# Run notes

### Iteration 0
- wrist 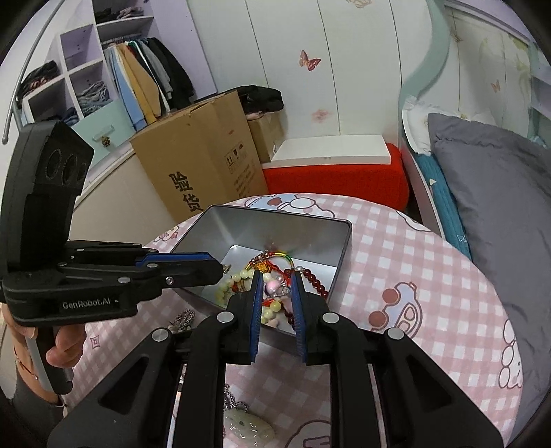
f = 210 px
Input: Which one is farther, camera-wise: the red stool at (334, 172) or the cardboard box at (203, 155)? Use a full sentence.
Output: Between the red stool at (334, 172) and the cardboard box at (203, 155), the greater distance from the camera belongs to the red stool.
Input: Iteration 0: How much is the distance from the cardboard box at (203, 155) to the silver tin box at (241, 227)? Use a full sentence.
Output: The cardboard box at (203, 155) and the silver tin box at (241, 227) are 58.9 centimeters apart.
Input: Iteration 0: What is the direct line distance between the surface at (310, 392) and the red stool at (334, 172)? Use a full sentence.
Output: A straight line from the surface at (310, 392) to the red stool at (334, 172) would be 98.4 centimeters long.

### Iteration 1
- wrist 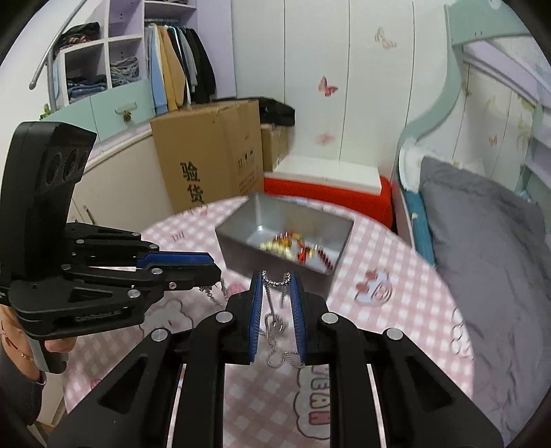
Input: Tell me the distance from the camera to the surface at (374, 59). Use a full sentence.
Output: The depth of the surface at (374, 59) is 84.5 centimeters.
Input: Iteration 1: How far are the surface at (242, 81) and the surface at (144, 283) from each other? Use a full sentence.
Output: Taking depth into account, the surface at (242, 81) and the surface at (144, 283) are 148.2 centimeters apart.
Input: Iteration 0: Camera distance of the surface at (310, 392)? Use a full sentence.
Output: The camera's distance to the surface at (310, 392) comes out to 12.3 centimeters.

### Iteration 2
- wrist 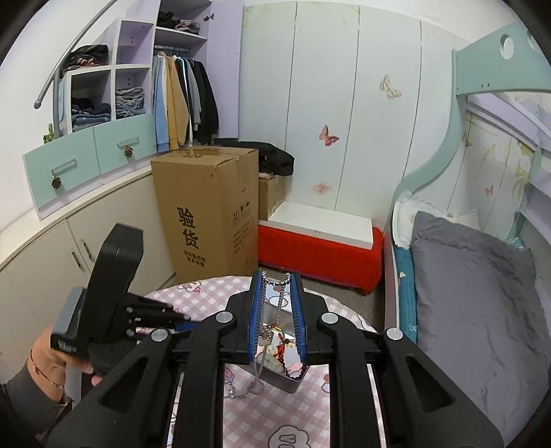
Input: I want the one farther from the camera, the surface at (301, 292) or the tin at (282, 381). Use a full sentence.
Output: Measured from the camera, the farther of the surface at (301, 292) and the tin at (282, 381) is the tin at (282, 381).
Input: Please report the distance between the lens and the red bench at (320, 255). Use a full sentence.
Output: From the lens, the red bench at (320, 255) is about 118.3 centimeters away.

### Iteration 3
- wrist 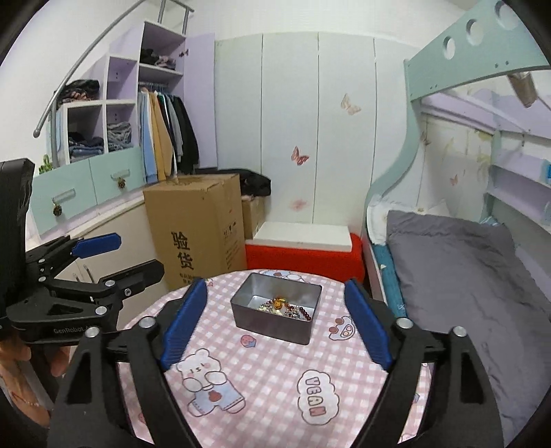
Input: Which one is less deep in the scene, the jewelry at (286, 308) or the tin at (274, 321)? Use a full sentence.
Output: In the comparison between the jewelry at (286, 308) and the tin at (274, 321), the closer to the camera is the tin.
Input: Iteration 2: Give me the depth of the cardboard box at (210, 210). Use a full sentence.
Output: The cardboard box at (210, 210) is at a depth of 85.3 centimeters.
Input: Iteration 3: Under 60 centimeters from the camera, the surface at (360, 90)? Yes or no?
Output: no
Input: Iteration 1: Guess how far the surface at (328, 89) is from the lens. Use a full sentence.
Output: The estimated depth of the surface at (328, 89) from the camera is 107.1 centimeters.
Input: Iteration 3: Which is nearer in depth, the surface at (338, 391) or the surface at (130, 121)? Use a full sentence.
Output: Between the surface at (338, 391) and the surface at (130, 121), the one that comes first in depth is the surface at (338, 391).
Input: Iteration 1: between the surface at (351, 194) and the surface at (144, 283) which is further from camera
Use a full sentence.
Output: Between the surface at (351, 194) and the surface at (144, 283), the object deeper in the scene is the surface at (351, 194).
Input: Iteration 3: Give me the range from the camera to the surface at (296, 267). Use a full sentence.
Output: By my estimate, the surface at (296, 267) is 131.4 centimeters from the camera.
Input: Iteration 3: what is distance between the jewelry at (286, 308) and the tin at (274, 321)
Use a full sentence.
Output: As the crow flies, the jewelry at (286, 308) to the tin at (274, 321) is 8.7 centimeters.
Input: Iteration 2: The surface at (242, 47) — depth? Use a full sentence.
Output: The estimated depth of the surface at (242, 47) from the camera is 105.2 centimeters.
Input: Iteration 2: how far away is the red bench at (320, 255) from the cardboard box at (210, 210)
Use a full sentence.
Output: A string stretched from the cardboard box at (210, 210) to the red bench at (320, 255) would measure 66.2 centimeters.
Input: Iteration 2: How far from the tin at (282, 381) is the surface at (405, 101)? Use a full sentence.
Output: The distance separating the surface at (405, 101) and the tin at (282, 381) is roughly 135.5 centimeters.
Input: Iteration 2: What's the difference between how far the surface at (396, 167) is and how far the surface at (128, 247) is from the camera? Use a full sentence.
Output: The additional distance from the camera to the surface at (396, 167), beyond the surface at (128, 247), is 101.0 centimeters.
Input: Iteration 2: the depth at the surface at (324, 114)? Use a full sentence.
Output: The image puts the surface at (324, 114) at a depth of 113.4 centimeters.
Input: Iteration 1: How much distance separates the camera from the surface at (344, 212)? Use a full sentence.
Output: The depth of the surface at (344, 212) is 36.0 centimeters.
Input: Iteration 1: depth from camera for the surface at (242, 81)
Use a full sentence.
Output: The surface at (242, 81) has a depth from the camera of 118.9 centimeters.
